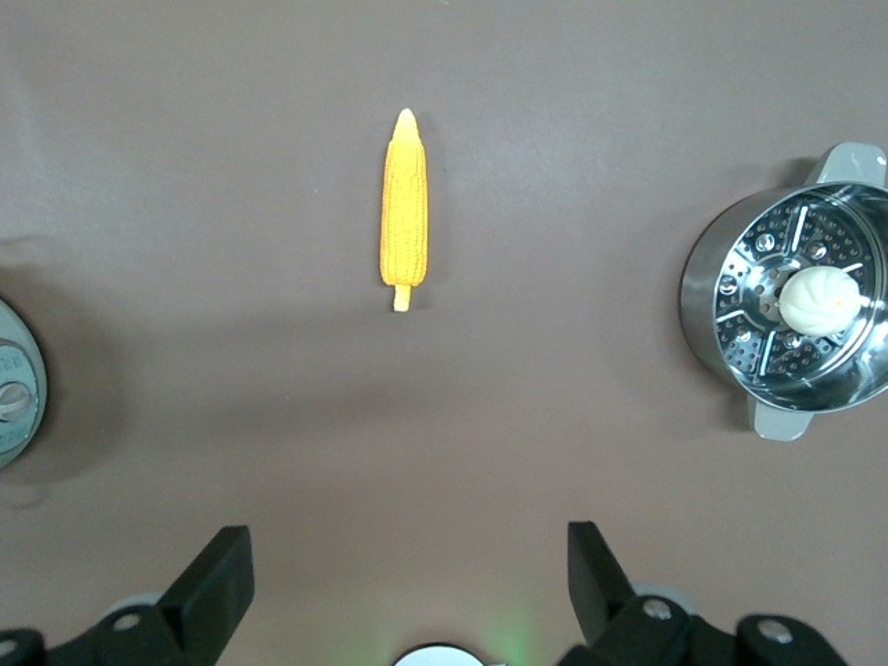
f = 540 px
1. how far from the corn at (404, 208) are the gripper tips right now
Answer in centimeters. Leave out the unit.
42.7
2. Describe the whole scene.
A toy-like yellow ear of corn lies on a plain greyish-brown surface, with a metal steamer basket holding a white, bun-like item to its right. Part of a pale rounded object with a dial shows at the left edge. Two black gripper fingers reach in from the bottom, with a white rounded object partly visible between them.
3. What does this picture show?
It shows a gripper's view of a plain surface with a yellow ear of corn, a metal steamer basket containing a white bun-like item, and part of a pale object with a dial.
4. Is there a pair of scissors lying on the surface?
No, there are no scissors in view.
